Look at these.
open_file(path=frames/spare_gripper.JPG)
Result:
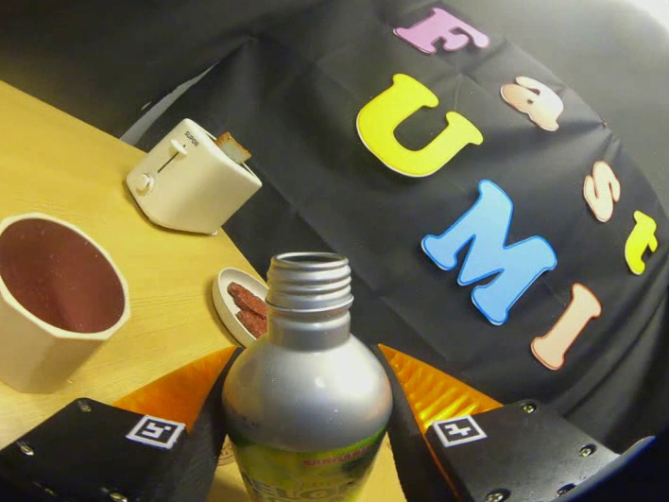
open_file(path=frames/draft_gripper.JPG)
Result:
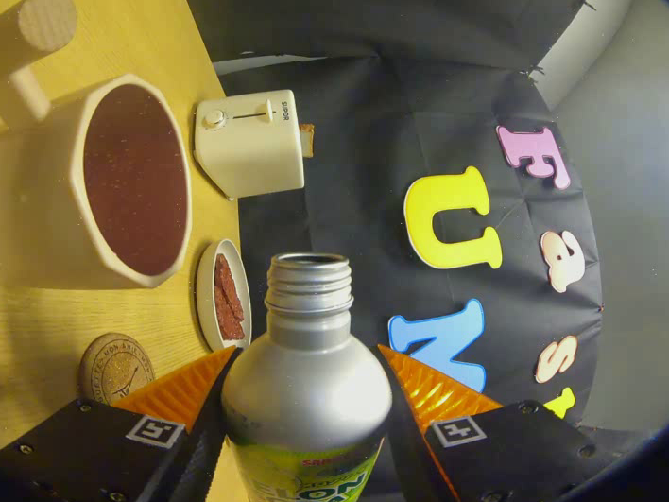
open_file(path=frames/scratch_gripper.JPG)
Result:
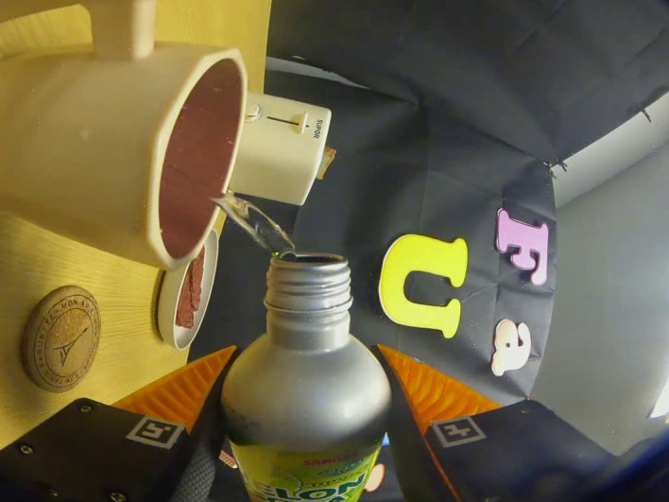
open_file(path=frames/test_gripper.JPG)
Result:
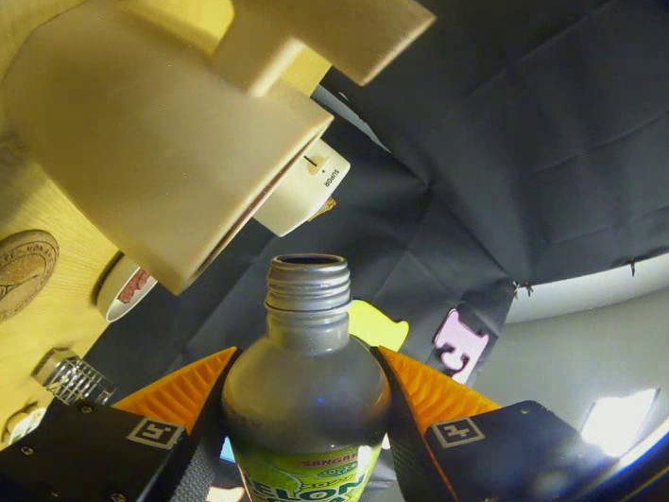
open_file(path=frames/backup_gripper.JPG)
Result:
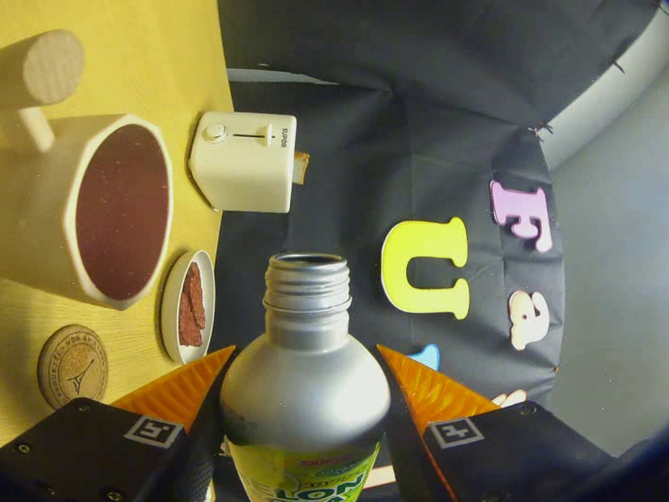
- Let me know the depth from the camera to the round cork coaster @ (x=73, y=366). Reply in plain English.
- About 151 mm from the camera.
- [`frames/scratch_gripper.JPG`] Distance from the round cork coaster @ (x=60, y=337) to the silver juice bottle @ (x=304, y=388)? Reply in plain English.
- Approximately 169 mm.
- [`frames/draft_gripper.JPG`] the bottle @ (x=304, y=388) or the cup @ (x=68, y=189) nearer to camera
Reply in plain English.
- It looks like the cup is nearer.
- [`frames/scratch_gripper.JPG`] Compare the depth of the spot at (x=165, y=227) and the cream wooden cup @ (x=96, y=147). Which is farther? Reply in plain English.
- The spot at (x=165, y=227) is further away.
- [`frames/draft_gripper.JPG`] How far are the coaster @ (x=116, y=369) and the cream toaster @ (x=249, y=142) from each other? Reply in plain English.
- Best guess: 364 mm.
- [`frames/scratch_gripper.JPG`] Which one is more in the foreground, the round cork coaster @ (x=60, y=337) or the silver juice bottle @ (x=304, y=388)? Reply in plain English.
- The silver juice bottle, by the look of it.
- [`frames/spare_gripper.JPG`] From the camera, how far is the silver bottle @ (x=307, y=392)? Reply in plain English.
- It's about 91 mm away.
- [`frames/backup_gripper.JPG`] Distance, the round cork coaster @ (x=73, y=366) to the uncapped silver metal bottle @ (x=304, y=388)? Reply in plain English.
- Approximately 196 mm.
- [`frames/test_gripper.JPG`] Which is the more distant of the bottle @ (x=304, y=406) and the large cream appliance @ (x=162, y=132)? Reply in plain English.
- That would be the bottle.
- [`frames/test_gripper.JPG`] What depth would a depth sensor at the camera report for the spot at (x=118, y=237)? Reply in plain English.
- About 65 mm from the camera.
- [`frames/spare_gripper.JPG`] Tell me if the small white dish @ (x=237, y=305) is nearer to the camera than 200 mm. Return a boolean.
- false
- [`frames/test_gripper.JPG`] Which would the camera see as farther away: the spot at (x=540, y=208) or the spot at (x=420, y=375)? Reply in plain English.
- My answer is the spot at (x=540, y=208).
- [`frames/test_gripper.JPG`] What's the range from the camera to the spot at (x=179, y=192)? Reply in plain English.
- Its depth is about 58 mm.
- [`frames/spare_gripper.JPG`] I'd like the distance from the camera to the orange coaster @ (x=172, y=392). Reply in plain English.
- Roughly 91 mm.
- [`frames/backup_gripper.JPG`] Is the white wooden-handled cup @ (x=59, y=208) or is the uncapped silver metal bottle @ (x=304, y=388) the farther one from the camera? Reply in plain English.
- The uncapped silver metal bottle, I'd say.
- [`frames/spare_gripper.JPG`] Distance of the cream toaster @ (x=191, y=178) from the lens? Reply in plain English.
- I'd say 411 mm.
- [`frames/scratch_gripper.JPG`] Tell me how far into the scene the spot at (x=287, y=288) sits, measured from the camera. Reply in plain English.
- Approximately 99 mm.
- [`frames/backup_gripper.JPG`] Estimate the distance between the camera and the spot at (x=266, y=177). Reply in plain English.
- I'd say 439 mm.
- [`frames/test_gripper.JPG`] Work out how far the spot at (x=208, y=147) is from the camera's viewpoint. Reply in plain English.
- The spot at (x=208, y=147) sits about 57 mm away.
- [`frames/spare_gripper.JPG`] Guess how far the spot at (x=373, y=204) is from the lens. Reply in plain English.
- About 754 mm.
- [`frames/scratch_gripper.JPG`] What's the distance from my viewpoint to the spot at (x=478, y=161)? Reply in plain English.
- The depth is 1073 mm.
